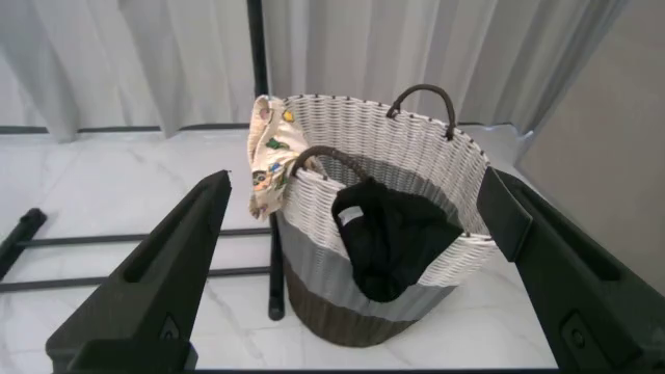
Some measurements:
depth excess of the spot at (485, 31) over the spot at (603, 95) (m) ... 0.251
